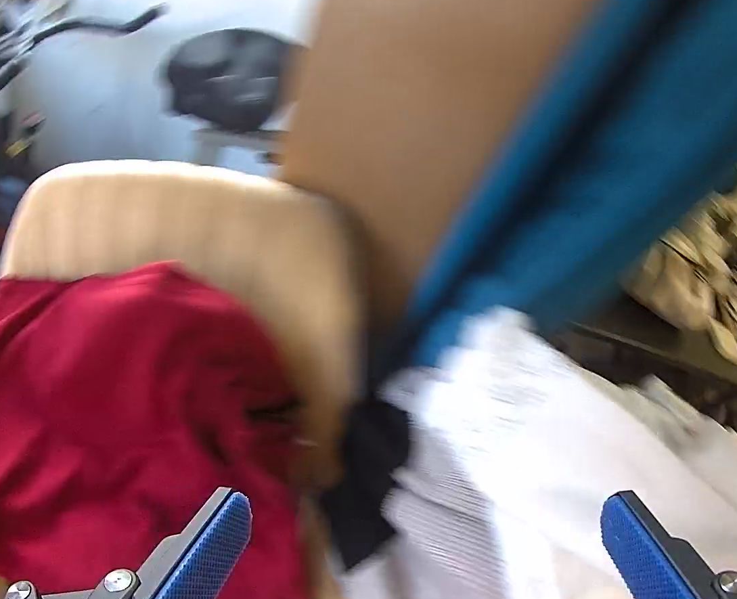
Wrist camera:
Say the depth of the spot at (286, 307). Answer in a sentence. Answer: The spot at (286, 307) sits about 0.361 m away.
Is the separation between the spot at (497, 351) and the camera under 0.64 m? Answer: Yes.
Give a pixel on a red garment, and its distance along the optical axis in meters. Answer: (99, 426), 0.274 m
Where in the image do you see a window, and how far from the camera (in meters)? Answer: I can't see the window here.
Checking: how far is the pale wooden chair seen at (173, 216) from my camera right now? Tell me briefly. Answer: 0.338 m, roughly.
